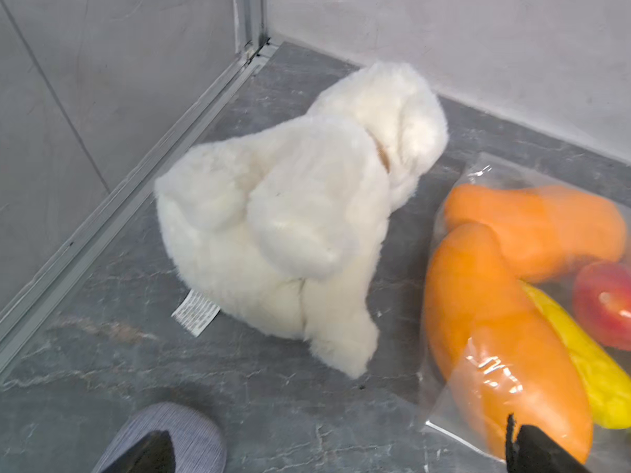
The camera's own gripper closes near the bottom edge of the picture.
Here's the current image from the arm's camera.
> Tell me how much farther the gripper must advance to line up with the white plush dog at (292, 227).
8.3 cm.
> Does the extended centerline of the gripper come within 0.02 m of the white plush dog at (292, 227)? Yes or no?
No.
